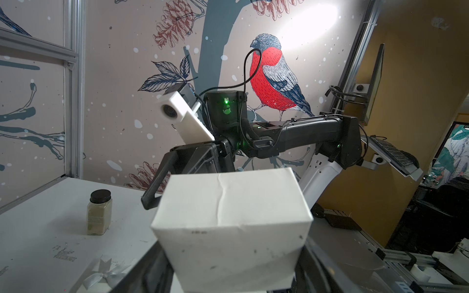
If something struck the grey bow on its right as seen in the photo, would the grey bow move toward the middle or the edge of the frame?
the edge
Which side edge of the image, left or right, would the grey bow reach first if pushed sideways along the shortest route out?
left
